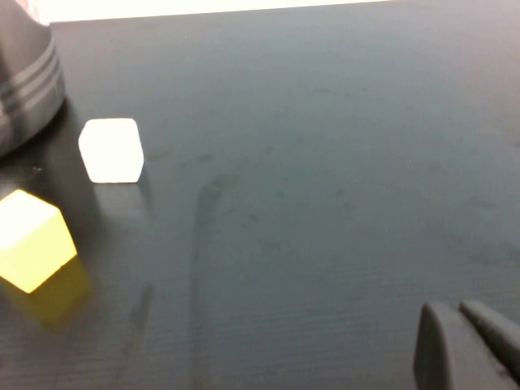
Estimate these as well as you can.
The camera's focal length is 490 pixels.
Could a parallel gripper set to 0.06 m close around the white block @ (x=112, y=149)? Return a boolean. true
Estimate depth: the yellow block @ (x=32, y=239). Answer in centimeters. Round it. ~29 cm
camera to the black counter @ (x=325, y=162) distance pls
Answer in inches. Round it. ~15 in
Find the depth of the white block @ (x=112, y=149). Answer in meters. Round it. ~0.36 m
